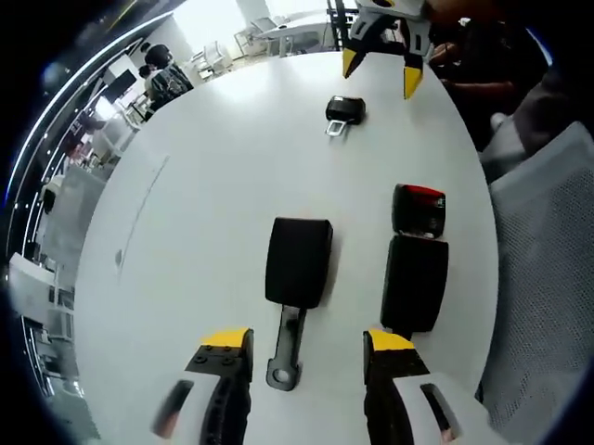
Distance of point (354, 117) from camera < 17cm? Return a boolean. False
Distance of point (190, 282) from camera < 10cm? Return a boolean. False
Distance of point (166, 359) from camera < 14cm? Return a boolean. False
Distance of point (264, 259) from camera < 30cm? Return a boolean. True
